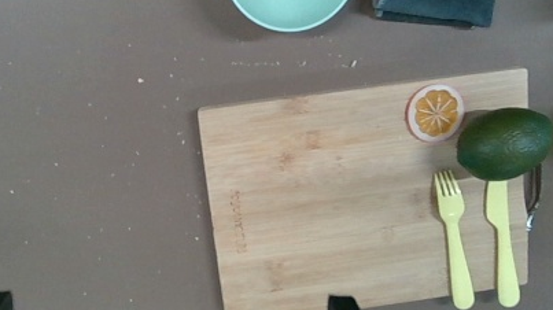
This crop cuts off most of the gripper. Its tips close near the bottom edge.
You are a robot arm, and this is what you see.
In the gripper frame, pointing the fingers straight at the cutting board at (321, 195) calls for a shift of 12.7 cm to the right and 6.5 cm down.
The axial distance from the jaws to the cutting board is 36.7 cm.
